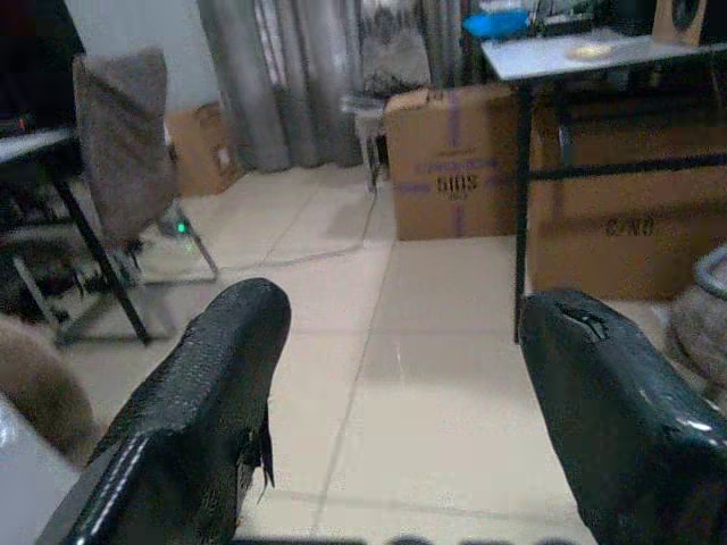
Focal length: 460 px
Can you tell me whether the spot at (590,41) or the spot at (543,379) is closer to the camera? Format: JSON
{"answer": "spot at (543,379)"}
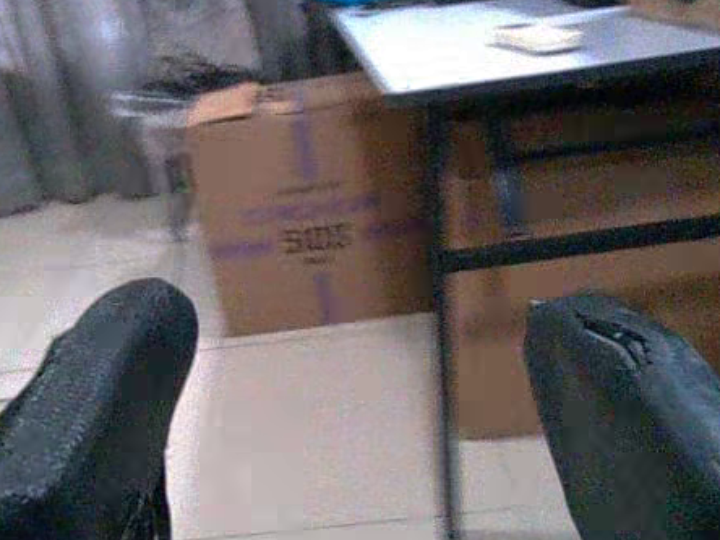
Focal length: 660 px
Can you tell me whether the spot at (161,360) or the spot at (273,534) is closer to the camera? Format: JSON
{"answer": "spot at (161,360)"}
